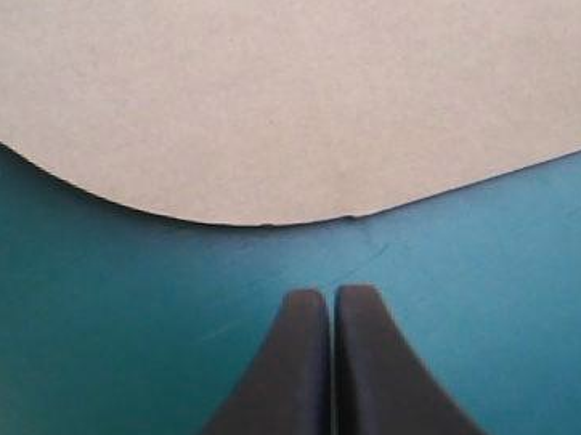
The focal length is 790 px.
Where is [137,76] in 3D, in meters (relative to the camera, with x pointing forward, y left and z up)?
(0.201, 0.039, 0.036)

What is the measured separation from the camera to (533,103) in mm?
207

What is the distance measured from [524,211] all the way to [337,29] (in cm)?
6.8

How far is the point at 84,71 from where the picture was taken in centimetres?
20.0

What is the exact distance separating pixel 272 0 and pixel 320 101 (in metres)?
0.030

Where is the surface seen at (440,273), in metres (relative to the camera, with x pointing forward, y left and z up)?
(0.202, -0.038, -0.014)

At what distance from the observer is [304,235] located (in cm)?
20.1

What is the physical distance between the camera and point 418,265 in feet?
0.661

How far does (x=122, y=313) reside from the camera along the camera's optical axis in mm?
197

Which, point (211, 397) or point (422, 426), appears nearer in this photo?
point (422, 426)

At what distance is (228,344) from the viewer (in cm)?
19.8

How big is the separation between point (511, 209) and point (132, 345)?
0.100 meters

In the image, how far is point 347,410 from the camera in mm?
97

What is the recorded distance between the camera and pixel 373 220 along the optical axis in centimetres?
20.2

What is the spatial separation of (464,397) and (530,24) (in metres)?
0.099

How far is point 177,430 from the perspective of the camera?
19.5 cm

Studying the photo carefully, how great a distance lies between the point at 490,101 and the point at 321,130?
0.046 m

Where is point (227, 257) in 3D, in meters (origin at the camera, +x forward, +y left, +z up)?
(0.199, 0.016, -0.010)

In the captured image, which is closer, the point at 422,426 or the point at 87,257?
the point at 422,426

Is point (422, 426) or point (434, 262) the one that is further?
point (434, 262)

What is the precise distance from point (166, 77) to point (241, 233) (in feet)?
0.145
